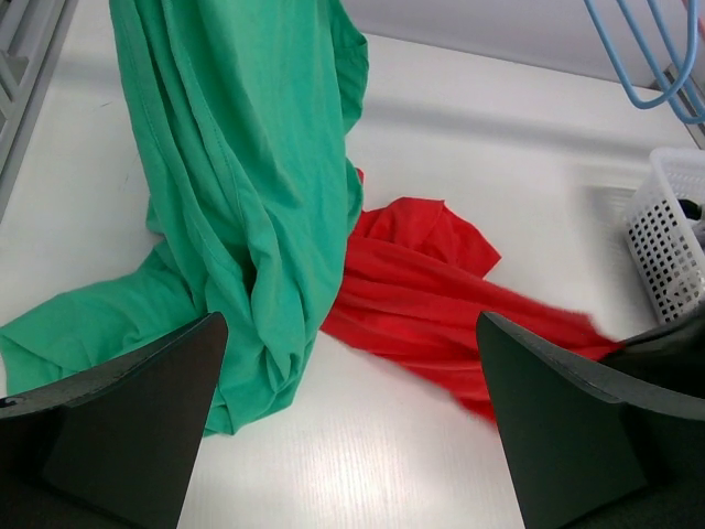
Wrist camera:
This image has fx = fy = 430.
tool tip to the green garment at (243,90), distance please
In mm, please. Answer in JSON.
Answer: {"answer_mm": 141}
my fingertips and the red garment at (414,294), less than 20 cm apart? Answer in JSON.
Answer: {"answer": false}
